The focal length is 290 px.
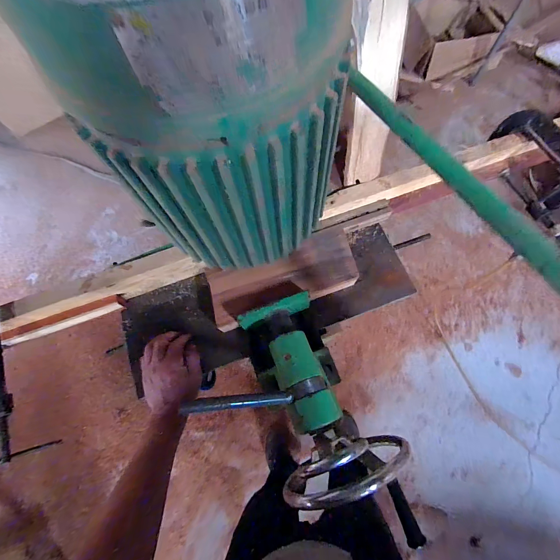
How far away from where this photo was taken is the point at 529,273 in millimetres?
1320

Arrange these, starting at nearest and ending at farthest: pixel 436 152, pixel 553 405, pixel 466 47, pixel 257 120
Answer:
pixel 257 120
pixel 436 152
pixel 553 405
pixel 466 47

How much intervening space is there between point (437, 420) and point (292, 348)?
3.896ft

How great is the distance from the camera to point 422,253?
1.463 metres

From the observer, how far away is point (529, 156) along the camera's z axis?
0.538 metres

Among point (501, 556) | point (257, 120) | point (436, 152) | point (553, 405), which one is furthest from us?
point (553, 405)

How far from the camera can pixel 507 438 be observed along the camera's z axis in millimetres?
1192

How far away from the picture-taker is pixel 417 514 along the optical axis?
1.129 metres

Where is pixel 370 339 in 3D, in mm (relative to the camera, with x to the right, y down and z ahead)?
(425, 279, 1337)

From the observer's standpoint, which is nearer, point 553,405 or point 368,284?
point 368,284

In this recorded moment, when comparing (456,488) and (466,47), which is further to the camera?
(466,47)

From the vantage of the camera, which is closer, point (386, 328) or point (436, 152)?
point (436, 152)

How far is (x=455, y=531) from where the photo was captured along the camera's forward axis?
1.101 meters

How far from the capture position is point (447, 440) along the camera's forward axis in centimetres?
122.6

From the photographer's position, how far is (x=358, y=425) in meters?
1.230

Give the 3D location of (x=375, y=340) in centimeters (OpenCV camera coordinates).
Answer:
(44.9, 28.5, 133.9)

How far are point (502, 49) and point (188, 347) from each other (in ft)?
7.921

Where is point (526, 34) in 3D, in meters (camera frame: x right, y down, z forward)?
(1.402, -1.400, 1.627)

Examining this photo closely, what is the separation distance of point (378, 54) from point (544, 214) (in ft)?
3.041

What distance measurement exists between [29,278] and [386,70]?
6.723ft

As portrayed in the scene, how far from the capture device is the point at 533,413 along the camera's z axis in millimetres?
1203

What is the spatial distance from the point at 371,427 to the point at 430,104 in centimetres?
201.4

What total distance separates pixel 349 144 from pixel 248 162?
4.619 feet
